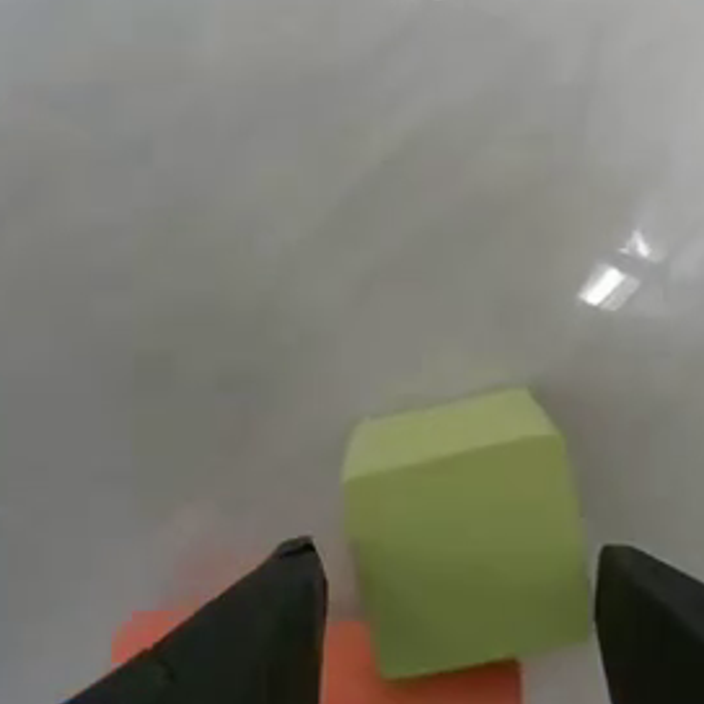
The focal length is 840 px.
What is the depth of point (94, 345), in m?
0.136
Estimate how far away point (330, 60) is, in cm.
12.4
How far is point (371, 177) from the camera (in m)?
0.128
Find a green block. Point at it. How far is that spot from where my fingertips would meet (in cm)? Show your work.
Where the fingertips would meet: pixel (465, 578), depth ≈ 11.0 cm
Green block: pixel (464, 524), depth ≈ 10.1 cm
Forward = object depth - fingertip depth = 10.1 - 11.0 = -0.9 cm
Right of the fingertips ≈ -0.1 cm
Down from the fingertips ≈ -0.8 cm
Straight-line distance = √(forward² + right² + down²) = √((-0.9)² + (-0.1)² + (-0.8)²) = 1.2 cm
